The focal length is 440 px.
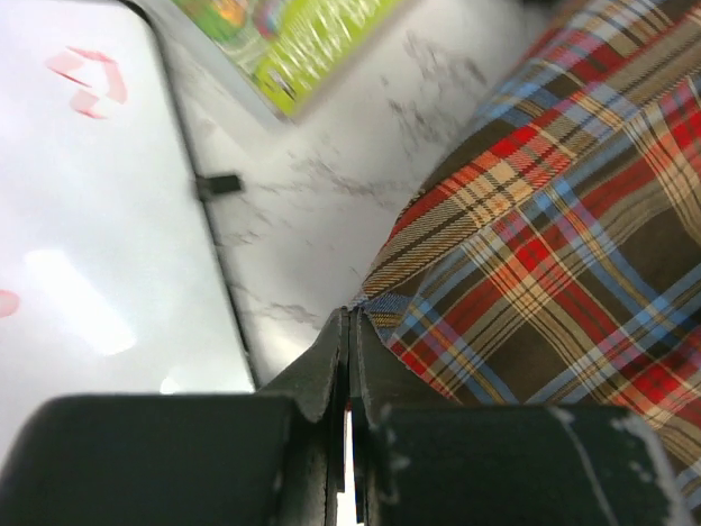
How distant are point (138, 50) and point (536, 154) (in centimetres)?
25.6

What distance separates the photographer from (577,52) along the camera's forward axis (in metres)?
0.17

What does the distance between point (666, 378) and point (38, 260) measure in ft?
1.17

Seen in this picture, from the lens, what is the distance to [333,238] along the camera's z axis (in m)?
0.30

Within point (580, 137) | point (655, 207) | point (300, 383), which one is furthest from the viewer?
point (655, 207)

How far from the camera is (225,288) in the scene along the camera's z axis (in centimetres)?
28.7

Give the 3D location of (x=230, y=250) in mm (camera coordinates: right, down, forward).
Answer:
(-84, -9, 310)

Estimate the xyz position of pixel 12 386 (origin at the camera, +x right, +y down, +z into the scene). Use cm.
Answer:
(-16.7, 6.1, 21.7)

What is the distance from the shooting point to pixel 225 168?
1.012ft

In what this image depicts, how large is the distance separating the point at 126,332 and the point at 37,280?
5.1cm

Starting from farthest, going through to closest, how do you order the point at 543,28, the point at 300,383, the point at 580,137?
the point at 543,28 > the point at 580,137 > the point at 300,383

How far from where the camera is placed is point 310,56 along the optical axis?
25.3 centimetres

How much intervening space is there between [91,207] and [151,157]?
4.7cm

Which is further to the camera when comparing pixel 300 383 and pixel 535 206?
pixel 535 206

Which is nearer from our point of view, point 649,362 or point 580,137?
point 580,137

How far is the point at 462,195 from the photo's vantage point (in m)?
0.15

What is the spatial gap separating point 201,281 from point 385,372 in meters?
0.21

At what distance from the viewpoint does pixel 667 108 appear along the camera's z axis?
0.23 m

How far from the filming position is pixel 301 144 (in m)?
0.30

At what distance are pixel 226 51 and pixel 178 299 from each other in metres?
0.15

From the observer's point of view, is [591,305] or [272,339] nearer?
[591,305]

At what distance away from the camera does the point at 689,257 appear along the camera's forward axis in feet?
0.81

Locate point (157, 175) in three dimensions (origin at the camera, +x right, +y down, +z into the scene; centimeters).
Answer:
(-12.0, -5.4, 27.4)
